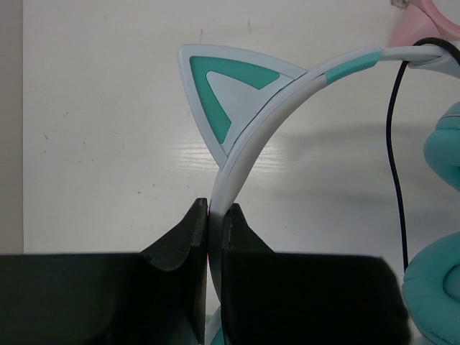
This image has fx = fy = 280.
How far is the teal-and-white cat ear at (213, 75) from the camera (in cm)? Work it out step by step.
Actual span ≈ 4.1 cm
Opposite edges: (182, 47), (257, 113)
Apparent span = √((257 − 182)² + (113 − 47)²) = 100 px
Depth = focal length × actual span / apparent span = 280 × 4.1 / 100 = 11.5 cm
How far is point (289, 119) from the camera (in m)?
0.344
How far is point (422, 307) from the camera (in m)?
0.151
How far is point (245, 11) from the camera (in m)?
0.354
